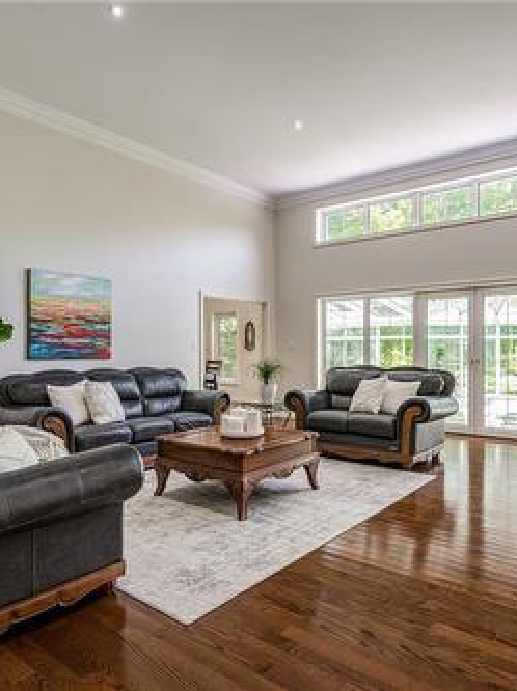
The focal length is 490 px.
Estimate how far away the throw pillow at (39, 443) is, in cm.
268.9
